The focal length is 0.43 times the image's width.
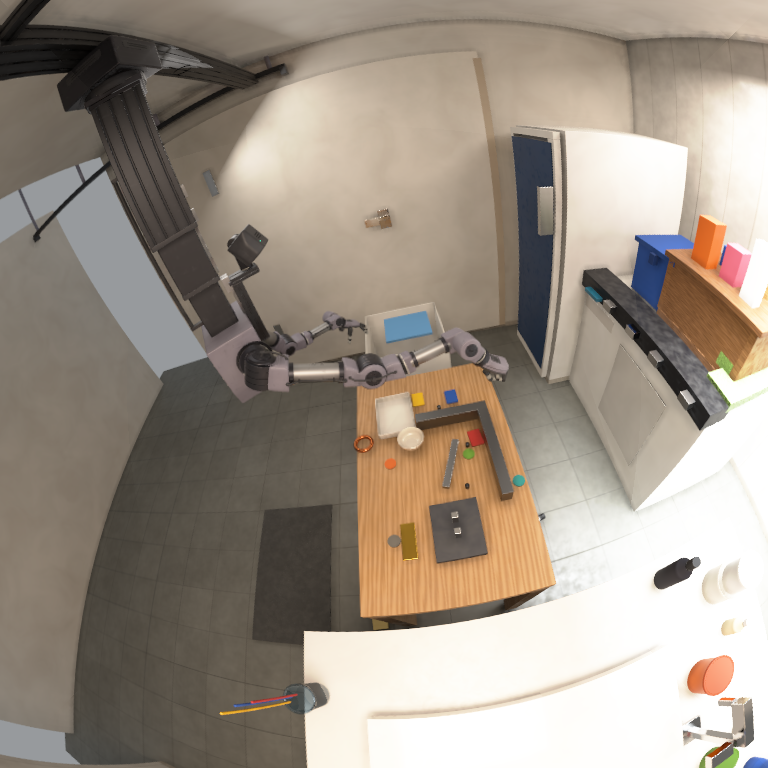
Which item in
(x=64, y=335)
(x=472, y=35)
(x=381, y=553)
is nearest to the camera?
(x=381, y=553)

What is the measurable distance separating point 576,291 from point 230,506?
9.071ft

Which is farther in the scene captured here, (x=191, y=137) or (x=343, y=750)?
(x=191, y=137)

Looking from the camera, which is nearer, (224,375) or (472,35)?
(224,375)

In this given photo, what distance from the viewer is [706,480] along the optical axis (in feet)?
4.42

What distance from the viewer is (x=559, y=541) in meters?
1.49

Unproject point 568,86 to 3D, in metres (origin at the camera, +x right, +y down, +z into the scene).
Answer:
(1.286, -2.074, 1.337)

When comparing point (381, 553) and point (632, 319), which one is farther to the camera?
point (632, 319)

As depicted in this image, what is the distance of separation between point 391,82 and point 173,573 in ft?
11.90

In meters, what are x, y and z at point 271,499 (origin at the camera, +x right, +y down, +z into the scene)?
(-0.788, 0.809, 2.105)

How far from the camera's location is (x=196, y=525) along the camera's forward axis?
204.2 centimetres

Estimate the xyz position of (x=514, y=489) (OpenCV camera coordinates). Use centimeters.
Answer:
(44.2, 35.7, 100.9)

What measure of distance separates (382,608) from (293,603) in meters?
1.06

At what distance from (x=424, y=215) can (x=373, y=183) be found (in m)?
0.43

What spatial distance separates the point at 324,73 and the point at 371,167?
74.6 centimetres

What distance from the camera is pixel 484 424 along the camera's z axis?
115.3 cm

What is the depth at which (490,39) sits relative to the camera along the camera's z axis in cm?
116.7

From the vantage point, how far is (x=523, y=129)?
1.34 meters

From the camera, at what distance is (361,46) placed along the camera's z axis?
4.050 feet

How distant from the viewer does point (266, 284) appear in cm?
238.4

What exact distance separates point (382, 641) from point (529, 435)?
1.66m

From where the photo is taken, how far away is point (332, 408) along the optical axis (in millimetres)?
2595

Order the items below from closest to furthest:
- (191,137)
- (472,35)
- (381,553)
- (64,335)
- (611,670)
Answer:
(611,670), (381,553), (472,35), (191,137), (64,335)
